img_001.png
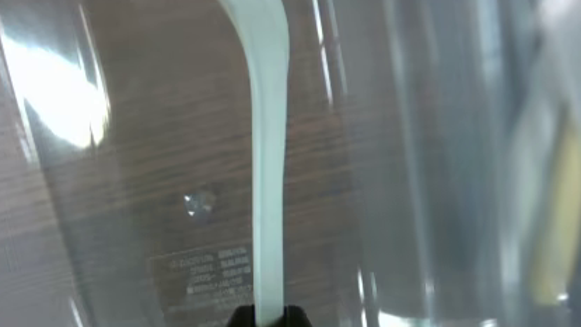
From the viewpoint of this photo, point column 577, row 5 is 16.9 cm away.
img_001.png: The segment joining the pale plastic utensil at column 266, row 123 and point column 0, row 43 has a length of 9.9 cm.
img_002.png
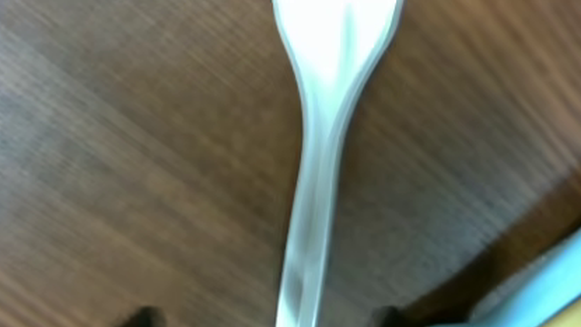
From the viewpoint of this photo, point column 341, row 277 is 12.4 cm away.
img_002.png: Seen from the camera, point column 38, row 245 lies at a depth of 11.6 cm.
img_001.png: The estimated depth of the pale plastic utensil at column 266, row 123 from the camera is 16.8 cm.
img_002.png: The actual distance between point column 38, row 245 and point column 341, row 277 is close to 8.1 cm.
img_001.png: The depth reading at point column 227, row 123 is 16.8 cm.
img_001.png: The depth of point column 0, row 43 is 15.7 cm.
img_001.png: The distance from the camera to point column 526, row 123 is 17.6 cm.
